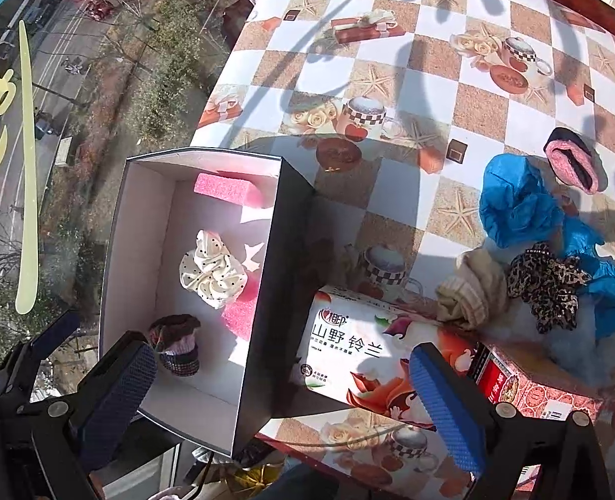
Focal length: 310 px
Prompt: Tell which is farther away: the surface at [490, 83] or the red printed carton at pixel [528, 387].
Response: the surface at [490, 83]

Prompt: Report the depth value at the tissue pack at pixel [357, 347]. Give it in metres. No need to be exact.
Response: 0.25 metres

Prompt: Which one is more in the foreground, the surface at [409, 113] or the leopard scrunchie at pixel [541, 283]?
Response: the leopard scrunchie at pixel [541, 283]

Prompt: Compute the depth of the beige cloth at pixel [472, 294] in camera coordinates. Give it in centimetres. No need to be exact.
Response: 24 centimetres

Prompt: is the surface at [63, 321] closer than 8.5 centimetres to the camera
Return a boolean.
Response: false

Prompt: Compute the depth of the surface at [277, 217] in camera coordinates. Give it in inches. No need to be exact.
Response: 10 inches

